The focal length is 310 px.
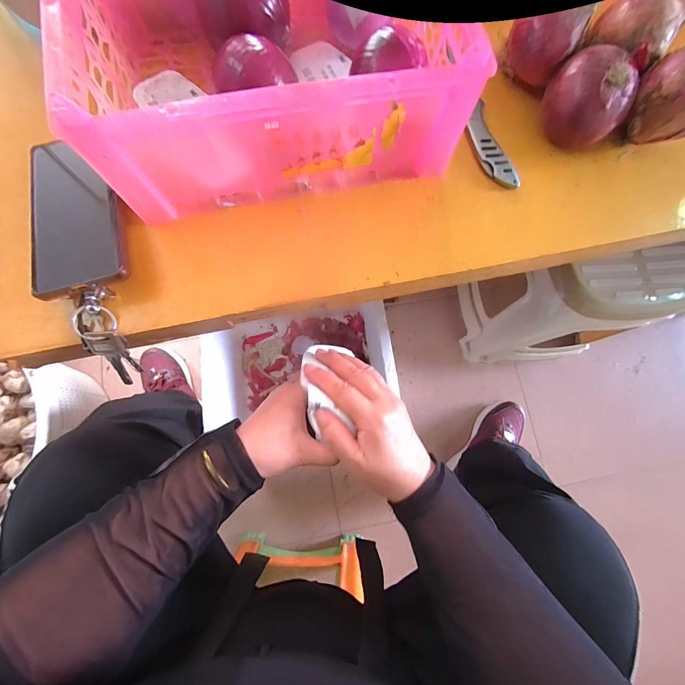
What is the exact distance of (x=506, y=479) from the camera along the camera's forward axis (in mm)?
564

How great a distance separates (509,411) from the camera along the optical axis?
699mm

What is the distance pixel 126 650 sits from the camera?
23.2 cm

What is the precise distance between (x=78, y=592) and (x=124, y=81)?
0.41m

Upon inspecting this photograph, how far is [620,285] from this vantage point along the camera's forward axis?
46.6 cm

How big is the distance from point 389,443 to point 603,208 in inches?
12.41

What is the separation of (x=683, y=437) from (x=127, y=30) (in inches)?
51.15

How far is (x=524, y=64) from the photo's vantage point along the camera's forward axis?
11.85 inches

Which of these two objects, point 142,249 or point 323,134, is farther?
point 142,249

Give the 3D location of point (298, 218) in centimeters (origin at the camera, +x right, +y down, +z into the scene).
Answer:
(-4.2, -11.9, 29.6)

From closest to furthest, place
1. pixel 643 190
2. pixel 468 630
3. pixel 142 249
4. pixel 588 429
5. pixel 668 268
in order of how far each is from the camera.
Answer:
pixel 468 630
pixel 142 249
pixel 643 190
pixel 668 268
pixel 588 429

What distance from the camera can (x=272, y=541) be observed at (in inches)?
26.51

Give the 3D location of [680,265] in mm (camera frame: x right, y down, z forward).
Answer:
(511, -116, 463)

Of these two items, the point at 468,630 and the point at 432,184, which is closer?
the point at 468,630

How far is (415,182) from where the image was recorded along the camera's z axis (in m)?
0.30

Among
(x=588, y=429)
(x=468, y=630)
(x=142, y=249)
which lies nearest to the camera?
(x=468, y=630)

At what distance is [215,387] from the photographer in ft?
1.83

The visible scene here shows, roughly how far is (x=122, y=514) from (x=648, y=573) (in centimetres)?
131.0

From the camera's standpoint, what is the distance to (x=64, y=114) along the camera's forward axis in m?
0.18

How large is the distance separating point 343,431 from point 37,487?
27.9cm

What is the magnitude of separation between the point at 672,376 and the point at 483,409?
0.49 m

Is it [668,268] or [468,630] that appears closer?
[468,630]

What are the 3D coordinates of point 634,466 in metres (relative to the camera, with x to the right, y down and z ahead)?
(0.797, 0.338, 0.835)
